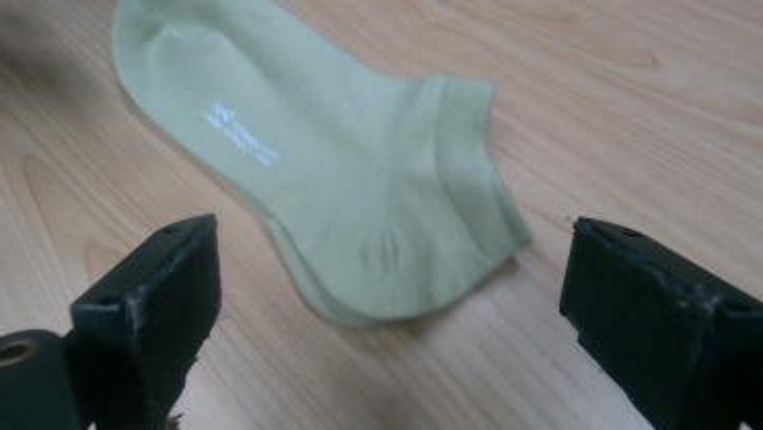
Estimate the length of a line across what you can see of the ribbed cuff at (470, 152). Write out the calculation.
Actual size ≈ 6.9 cm
Opposite edges: (452, 79), (498, 263)
Size in the image = √((498 − 452)² + (263 − 79)²) = 190 px
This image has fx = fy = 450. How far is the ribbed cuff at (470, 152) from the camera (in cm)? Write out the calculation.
Distance from the camera = focal length × actual size ÷ size in the image = 450 × 6.9 ÷ 190 = 16.3 cm
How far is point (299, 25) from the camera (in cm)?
20.3
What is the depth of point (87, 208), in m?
0.174
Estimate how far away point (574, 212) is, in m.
0.160
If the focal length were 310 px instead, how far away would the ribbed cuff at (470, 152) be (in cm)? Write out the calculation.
Distance from the camera = focal length × actual size ÷ size in the image = 310 × 6.9 ÷ 190 = 11.3 cm
